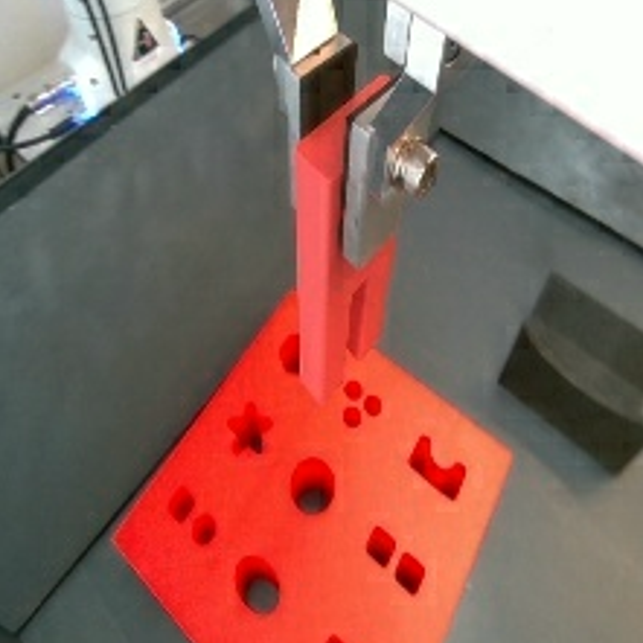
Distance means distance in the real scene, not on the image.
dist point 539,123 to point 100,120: 51.3 centimeters
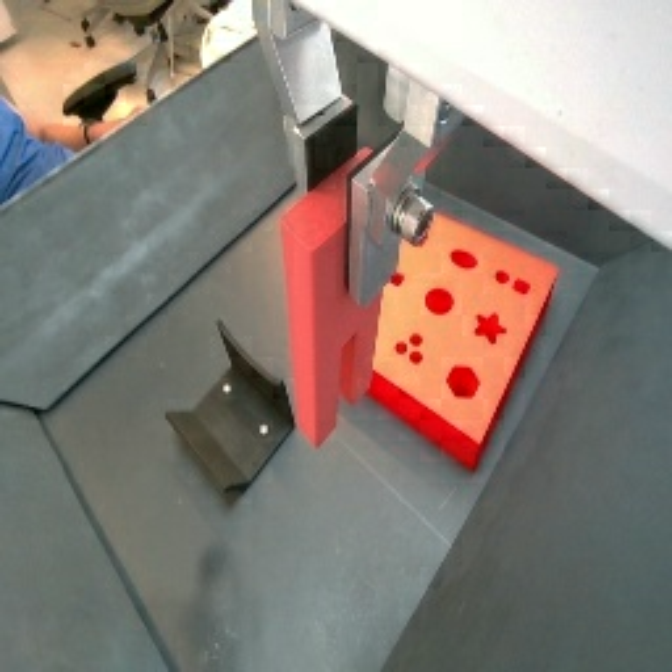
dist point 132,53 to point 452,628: 370.8 centimeters
